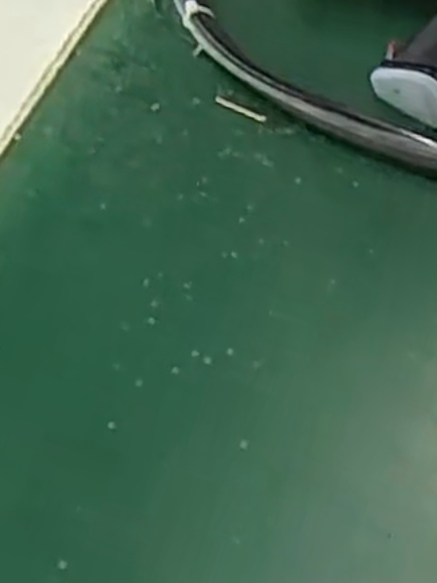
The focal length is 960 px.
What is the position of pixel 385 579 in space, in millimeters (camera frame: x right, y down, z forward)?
(44, 75, 253)

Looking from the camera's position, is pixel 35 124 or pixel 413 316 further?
pixel 35 124

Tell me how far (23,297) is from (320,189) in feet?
0.344

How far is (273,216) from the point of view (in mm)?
326

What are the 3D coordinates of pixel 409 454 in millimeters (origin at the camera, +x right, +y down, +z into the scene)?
(54, 46, 272)

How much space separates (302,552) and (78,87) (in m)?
0.200

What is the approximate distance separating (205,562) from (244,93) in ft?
0.567

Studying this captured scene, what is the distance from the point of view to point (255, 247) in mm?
319

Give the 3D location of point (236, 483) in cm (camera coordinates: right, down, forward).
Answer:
(0.5, 5.4, 27.3)

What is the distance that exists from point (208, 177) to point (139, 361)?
0.075 m

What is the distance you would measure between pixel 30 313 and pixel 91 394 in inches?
1.46

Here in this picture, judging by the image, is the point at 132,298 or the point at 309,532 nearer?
the point at 309,532

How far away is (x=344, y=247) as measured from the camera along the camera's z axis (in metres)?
0.317

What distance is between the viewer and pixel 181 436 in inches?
11.16

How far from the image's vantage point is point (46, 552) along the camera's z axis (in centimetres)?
26.8

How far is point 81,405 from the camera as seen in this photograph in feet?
0.964

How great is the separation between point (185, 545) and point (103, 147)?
15.3 centimetres

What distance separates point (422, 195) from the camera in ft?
1.060

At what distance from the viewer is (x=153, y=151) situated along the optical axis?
0.348 m

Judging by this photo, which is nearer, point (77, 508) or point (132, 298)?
point (77, 508)

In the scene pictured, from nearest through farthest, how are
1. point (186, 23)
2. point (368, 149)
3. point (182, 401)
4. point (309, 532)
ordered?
point (309, 532), point (182, 401), point (368, 149), point (186, 23)

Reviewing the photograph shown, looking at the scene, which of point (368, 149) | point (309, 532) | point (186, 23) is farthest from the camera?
point (186, 23)

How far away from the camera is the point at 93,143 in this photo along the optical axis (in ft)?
1.164
